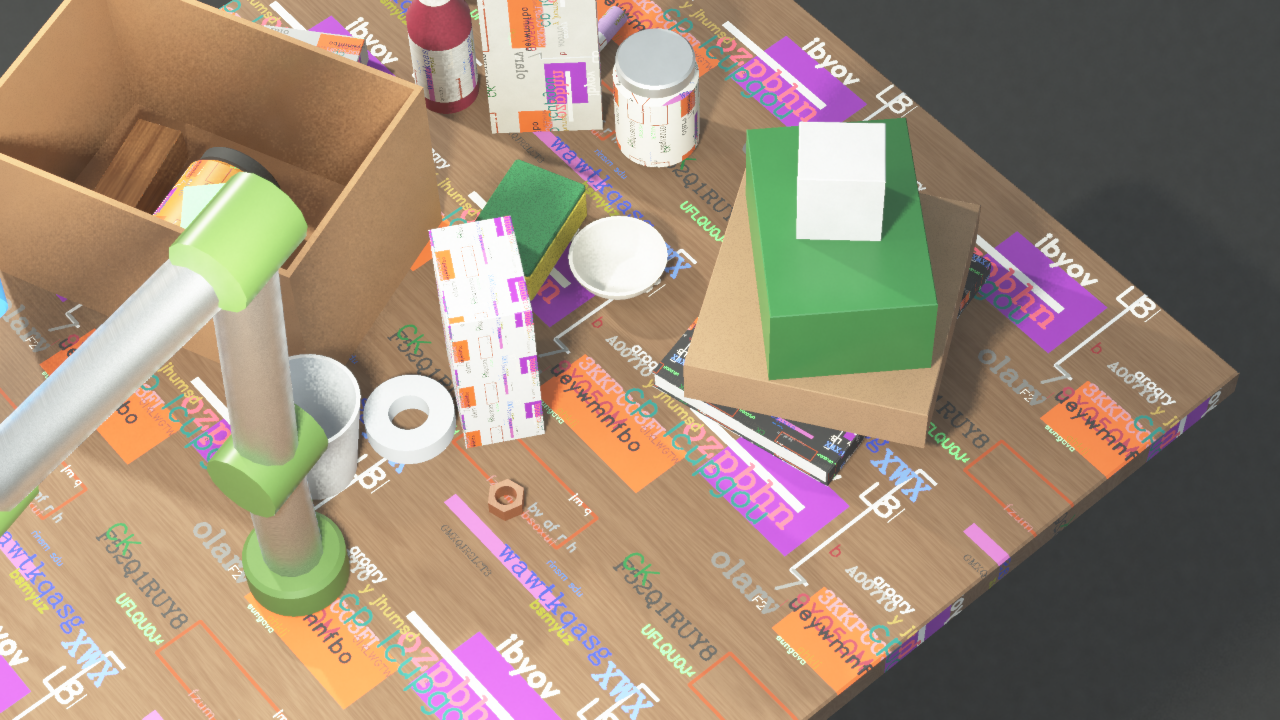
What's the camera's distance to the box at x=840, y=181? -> 194 centimetres or so.
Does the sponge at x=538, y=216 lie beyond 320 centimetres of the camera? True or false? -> false
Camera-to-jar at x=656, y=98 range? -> 216 centimetres or so.
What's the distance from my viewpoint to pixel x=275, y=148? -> That's 223 centimetres.
